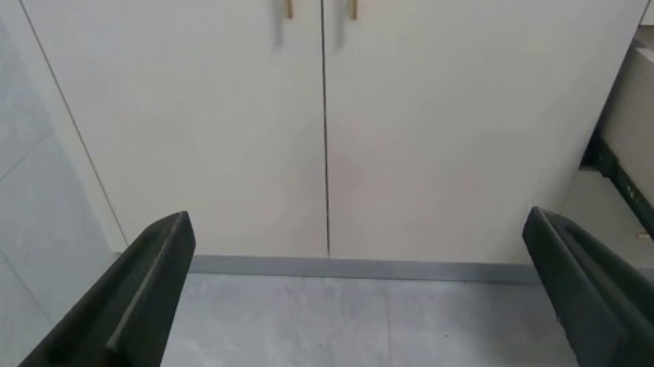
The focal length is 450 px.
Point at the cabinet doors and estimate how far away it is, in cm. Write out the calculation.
Location: (330, 115)
Opposite edges: (327, 126), (593, 126)
Size in pixels = 593 − 327 = 266 px
Actual size ≈ 41.4 cm
Depth = focal length × actual size / size in pixels = 450 × 41.4 / 266 = 70.0 cm
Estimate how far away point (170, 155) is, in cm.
77.4
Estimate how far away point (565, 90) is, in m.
0.649
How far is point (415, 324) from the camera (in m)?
0.944
